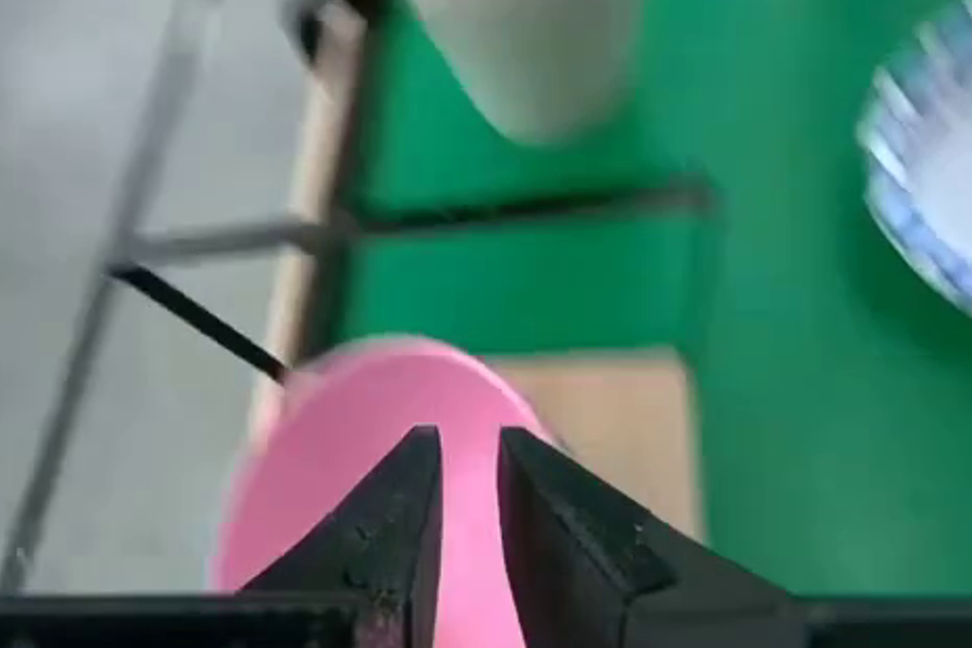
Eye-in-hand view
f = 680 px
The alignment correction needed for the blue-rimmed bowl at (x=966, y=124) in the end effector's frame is 26 centimetres to the right and 4 centimetres up.
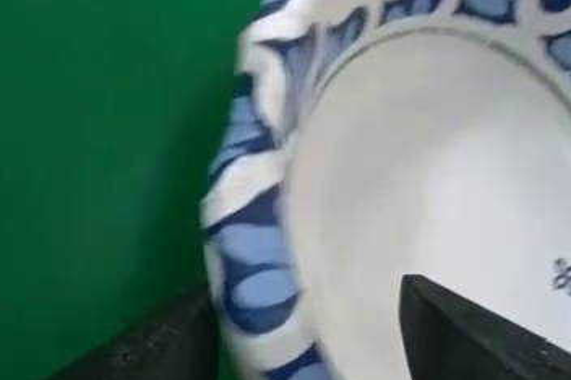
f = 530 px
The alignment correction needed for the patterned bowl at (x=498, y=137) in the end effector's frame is 7 centimetres to the right and 2 centimetres up.
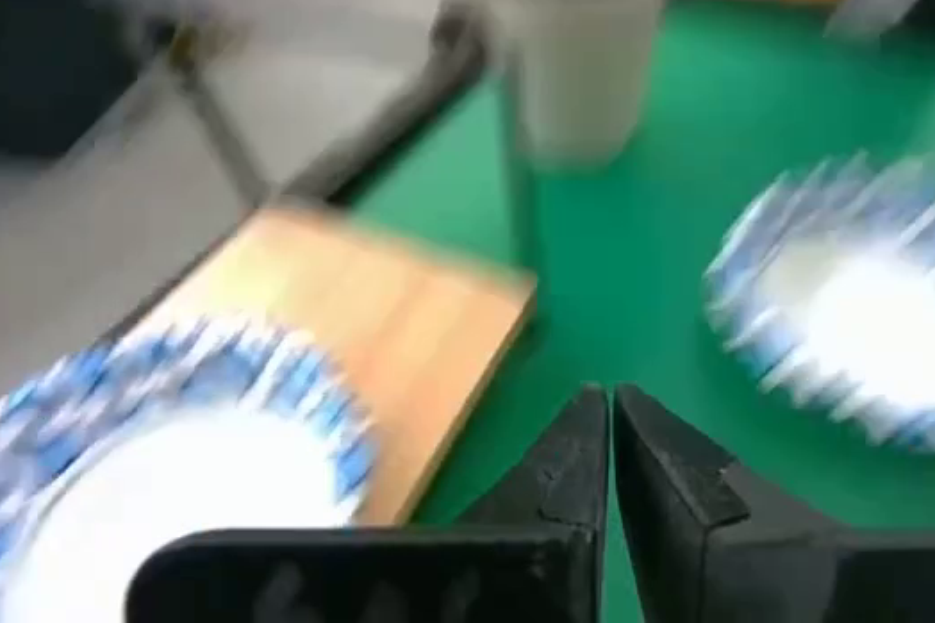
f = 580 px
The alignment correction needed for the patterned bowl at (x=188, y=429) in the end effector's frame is 18 centimetres to the left and 9 centimetres down.
